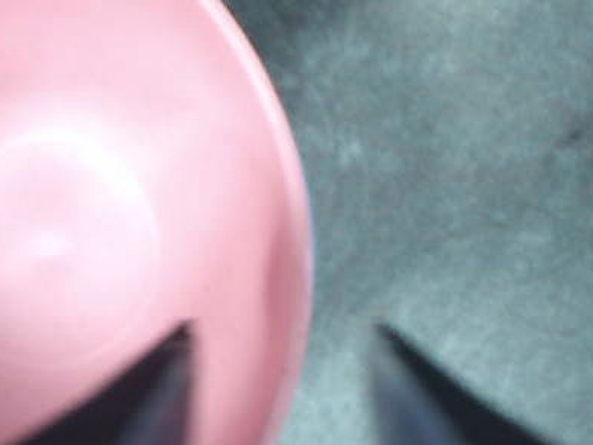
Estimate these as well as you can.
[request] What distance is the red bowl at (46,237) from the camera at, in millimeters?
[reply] 202
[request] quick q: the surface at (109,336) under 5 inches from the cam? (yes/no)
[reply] no
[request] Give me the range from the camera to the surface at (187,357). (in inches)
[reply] 4.5
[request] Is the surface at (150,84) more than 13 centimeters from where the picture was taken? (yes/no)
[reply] yes
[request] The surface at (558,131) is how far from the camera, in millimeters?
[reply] 207
